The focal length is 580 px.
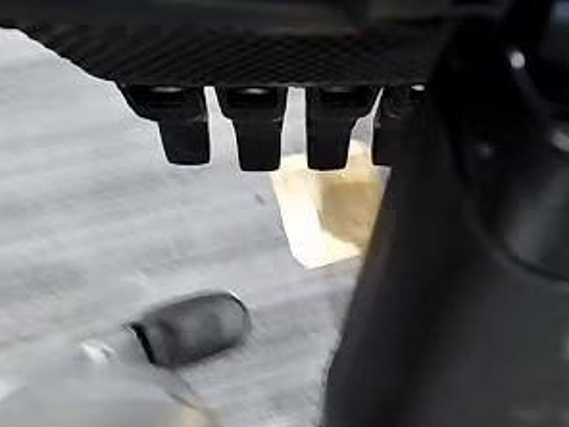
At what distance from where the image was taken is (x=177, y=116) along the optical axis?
0.124 m

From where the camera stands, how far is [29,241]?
1.931 feet

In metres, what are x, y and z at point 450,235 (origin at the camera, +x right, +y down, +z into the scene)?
(0.015, 0.002, 0.051)

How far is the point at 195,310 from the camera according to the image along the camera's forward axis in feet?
1.928

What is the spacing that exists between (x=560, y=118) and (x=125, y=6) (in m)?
0.041

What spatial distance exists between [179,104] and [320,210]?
1.708 ft

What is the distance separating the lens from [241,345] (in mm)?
605

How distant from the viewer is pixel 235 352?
0.603 metres

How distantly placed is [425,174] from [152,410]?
10.6 centimetres

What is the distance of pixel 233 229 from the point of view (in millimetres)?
619

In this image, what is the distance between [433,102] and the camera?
0.056 meters

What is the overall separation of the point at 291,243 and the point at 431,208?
1.881 ft

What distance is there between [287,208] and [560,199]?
1.922 ft

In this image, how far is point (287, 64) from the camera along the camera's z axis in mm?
78

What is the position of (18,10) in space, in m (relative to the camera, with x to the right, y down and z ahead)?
(-0.027, -0.020, 0.062)

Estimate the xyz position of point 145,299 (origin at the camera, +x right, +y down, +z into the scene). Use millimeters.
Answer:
(-142, 88, 596)

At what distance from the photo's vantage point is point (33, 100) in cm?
60.7
